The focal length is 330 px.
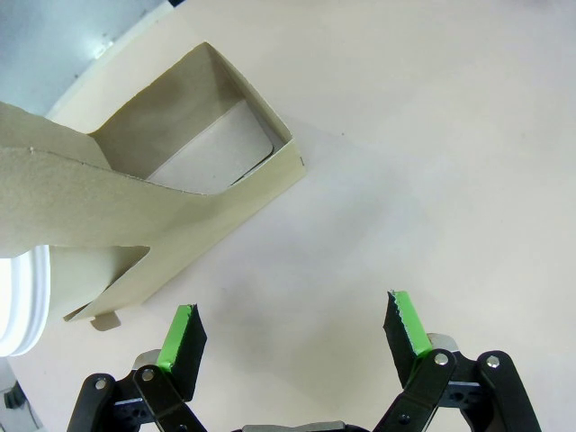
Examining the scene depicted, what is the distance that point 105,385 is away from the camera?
84mm

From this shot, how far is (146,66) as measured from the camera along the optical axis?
0.905 feet

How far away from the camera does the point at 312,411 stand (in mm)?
228

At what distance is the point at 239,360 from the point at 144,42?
316 millimetres

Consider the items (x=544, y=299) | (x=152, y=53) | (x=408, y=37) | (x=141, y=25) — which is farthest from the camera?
(x=141, y=25)

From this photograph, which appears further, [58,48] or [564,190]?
[58,48]

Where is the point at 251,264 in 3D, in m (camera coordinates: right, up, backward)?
(-0.027, -0.033, -0.245)

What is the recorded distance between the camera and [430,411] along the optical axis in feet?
0.218

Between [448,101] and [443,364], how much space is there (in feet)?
0.732

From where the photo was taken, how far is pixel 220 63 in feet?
0.660

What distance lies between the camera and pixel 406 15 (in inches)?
9.62

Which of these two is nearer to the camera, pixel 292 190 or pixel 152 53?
pixel 292 190

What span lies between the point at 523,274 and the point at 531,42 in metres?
0.228

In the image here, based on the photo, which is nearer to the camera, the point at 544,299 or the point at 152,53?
the point at 544,299

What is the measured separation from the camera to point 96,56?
4.125ft

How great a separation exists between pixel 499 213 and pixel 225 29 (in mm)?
289

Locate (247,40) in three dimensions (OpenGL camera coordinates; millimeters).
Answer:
(-37, 162, -262)

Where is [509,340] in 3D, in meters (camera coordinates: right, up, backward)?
(0.181, -0.098, -0.210)

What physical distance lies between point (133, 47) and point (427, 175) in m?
0.309

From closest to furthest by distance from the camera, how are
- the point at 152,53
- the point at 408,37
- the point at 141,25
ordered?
the point at 408,37 → the point at 152,53 → the point at 141,25

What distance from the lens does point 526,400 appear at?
6.3 centimetres

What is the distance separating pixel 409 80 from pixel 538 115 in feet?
0.421

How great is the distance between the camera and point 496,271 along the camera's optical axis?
0.217 meters
